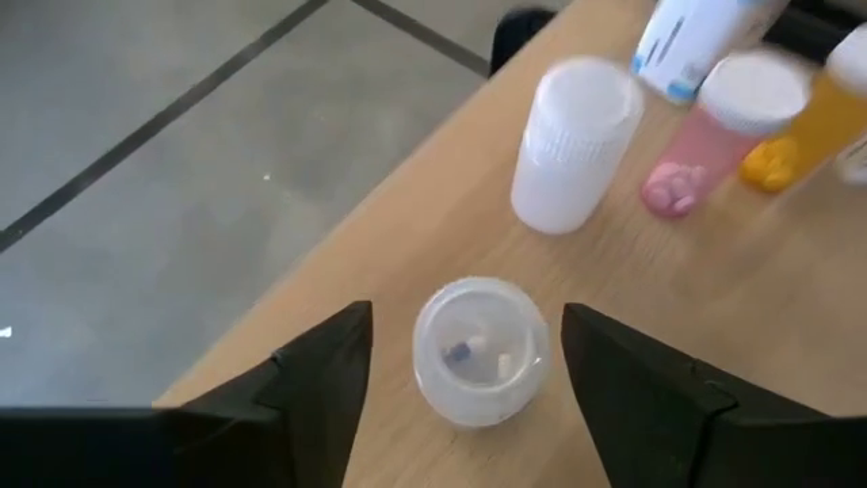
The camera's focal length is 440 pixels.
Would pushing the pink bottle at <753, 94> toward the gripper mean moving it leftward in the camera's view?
yes
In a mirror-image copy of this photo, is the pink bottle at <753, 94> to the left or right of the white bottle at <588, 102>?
left
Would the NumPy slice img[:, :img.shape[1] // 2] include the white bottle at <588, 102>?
no
